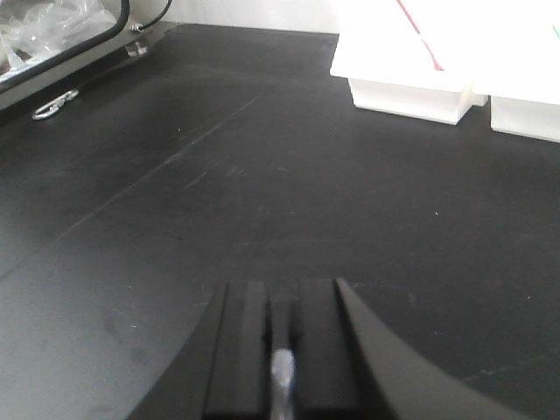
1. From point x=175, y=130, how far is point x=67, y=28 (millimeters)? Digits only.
357
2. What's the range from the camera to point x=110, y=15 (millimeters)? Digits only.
795
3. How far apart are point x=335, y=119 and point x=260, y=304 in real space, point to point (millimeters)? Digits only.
443
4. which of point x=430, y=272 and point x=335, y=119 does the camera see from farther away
point x=335, y=119
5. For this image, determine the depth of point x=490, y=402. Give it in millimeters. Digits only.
65
